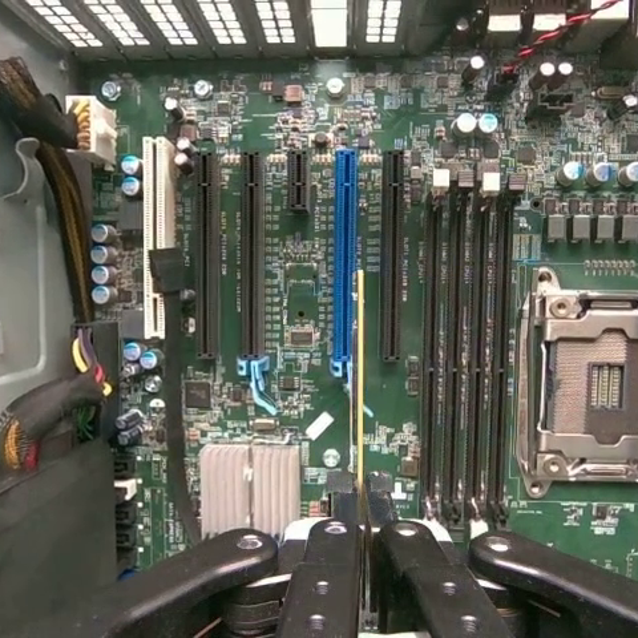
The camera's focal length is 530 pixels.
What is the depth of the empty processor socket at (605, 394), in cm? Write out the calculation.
Physical span ≈ 8.4 cm
Edge pixels: (604, 480), (607, 291)
Span in the image = √((607 − 604)² + (480 − 291)²) = 189 px
Distance = focal length × physical span / span in the image = 530 × 8.4 / 189 = 23.6 cm
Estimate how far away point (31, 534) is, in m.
0.164
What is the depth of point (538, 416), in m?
0.233
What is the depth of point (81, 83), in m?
0.235
